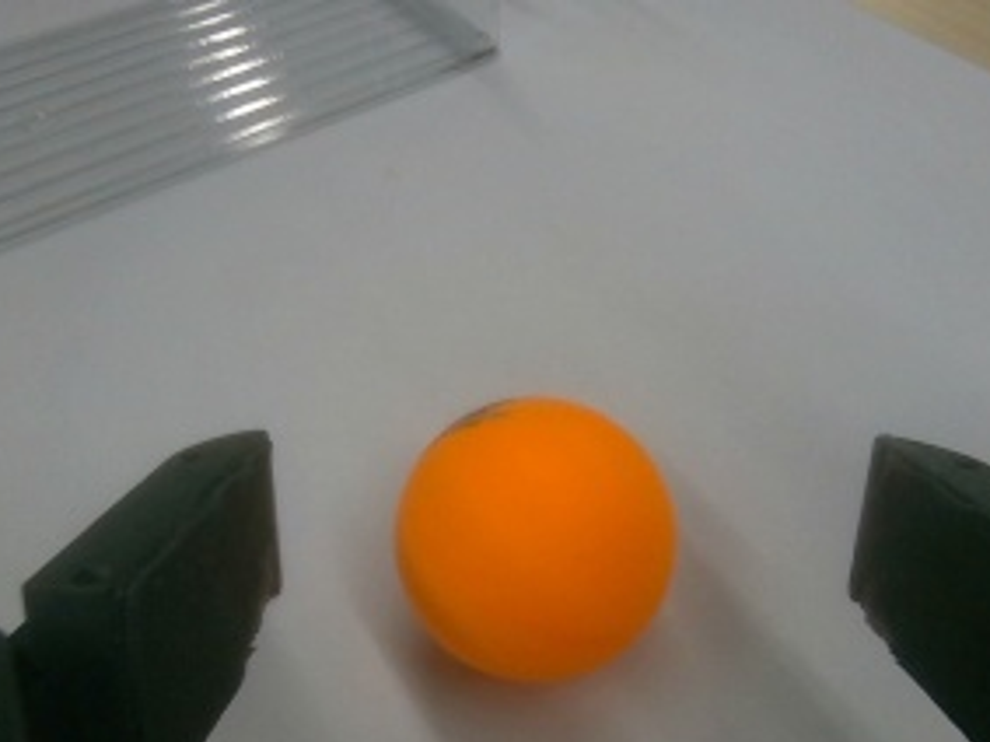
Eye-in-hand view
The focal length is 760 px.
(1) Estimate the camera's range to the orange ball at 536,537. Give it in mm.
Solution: 98 mm
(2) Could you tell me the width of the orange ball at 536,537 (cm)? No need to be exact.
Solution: 4 cm
